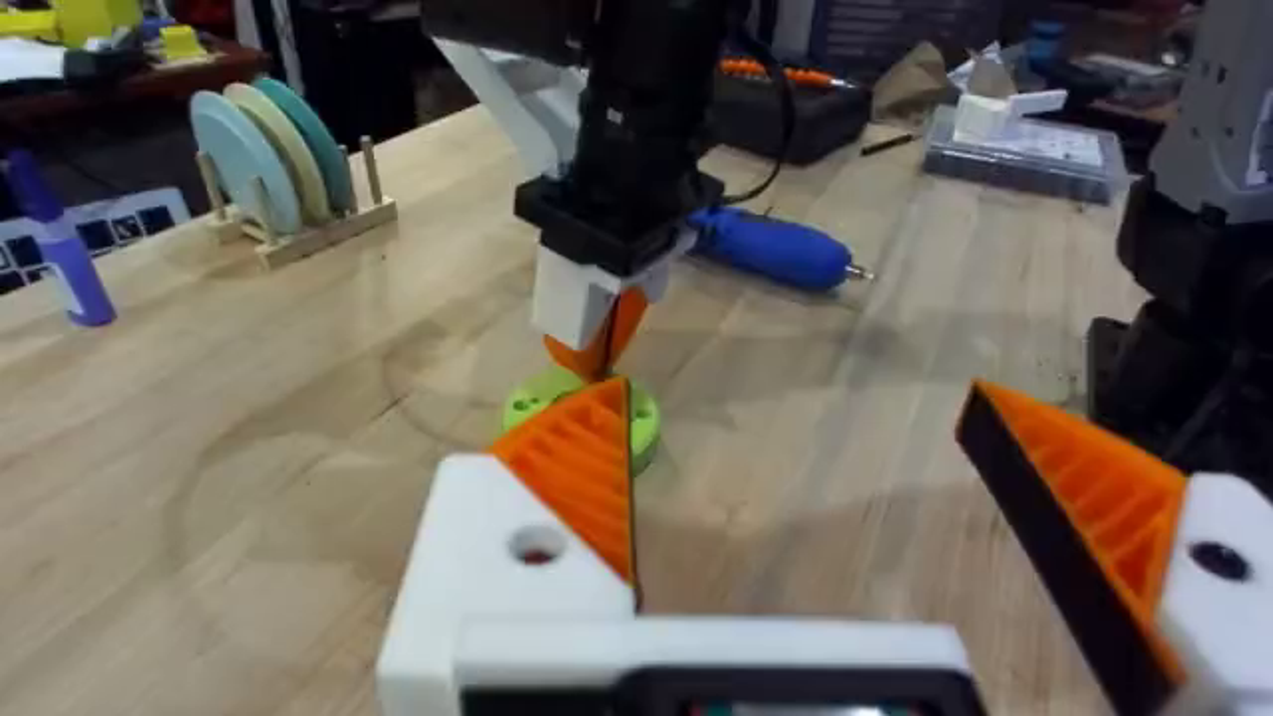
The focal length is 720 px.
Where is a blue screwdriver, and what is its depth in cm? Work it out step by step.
Pixel: (780, 249)
Edges: (771, 280), (790, 223)
Span in the image = sqrt((790 - 771)**2 + (280 - 223)**2) = 60 px
Real span ~ 4.6 cm
Depth = focal length * real span / span in the image = 720 * 4.6 / 60 = 55.2 cm
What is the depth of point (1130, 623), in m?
0.139
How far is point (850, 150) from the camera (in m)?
0.845
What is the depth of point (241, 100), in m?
0.539
